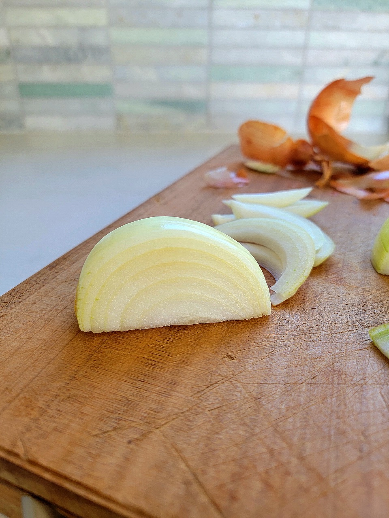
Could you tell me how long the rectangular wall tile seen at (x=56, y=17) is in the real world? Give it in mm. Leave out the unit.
145
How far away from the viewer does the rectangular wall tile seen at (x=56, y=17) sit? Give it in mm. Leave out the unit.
893
